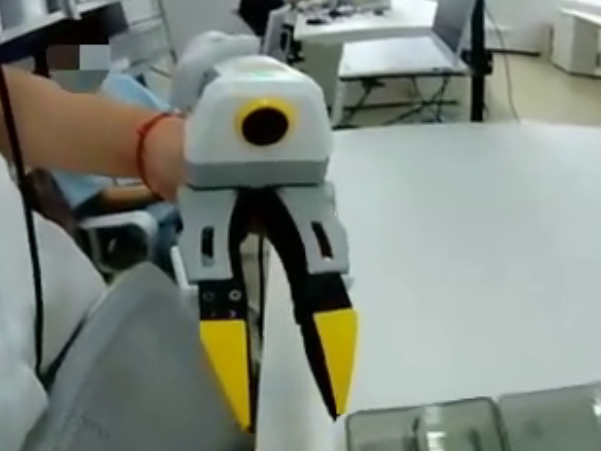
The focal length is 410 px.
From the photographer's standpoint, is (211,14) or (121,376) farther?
(211,14)

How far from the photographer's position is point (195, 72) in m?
0.196

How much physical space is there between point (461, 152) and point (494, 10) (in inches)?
176.72

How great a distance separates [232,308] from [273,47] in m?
2.380

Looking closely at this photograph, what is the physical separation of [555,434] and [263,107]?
305 mm

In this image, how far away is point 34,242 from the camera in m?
0.216

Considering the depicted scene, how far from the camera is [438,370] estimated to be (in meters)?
0.341

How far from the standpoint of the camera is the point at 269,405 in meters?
0.339

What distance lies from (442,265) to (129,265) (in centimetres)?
101.2

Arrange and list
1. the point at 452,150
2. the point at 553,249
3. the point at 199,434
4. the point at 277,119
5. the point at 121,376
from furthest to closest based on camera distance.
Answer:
1. the point at 452,150
2. the point at 553,249
3. the point at 199,434
4. the point at 121,376
5. the point at 277,119

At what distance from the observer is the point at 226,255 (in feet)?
0.645

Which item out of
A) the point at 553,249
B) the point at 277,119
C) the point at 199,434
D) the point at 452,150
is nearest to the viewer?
the point at 277,119

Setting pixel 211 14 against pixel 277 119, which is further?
pixel 211 14

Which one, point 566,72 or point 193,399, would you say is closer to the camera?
point 193,399

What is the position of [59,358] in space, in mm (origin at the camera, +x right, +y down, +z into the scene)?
(-164, 81, 232)

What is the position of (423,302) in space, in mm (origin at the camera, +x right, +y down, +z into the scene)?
(128, 77, 412)

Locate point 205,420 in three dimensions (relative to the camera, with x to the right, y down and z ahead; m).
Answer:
(-0.081, 0.159, 0.307)

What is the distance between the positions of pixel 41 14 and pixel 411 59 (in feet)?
5.442

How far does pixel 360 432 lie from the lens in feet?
0.992

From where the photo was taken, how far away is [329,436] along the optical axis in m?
0.305

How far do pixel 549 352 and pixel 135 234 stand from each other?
0.988 meters

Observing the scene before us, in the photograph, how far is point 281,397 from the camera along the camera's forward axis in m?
0.345

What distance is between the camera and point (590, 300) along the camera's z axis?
1.228 ft
